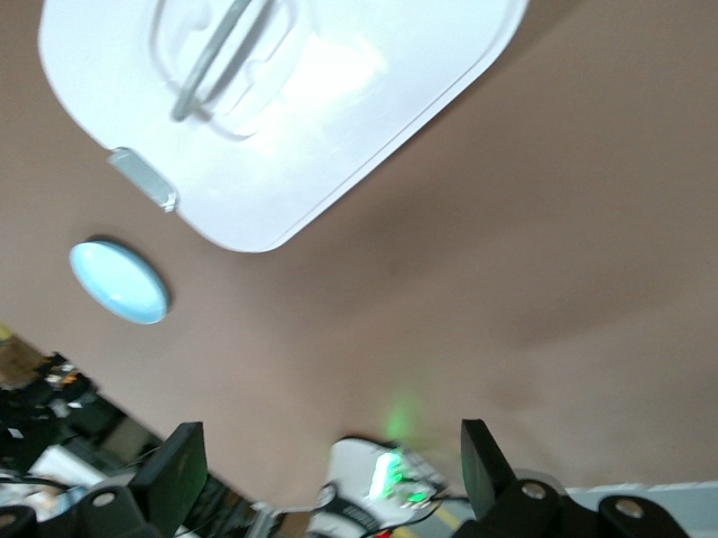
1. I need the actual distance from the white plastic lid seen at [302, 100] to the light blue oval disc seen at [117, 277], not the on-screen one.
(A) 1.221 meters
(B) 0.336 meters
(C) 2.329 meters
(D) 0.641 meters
D
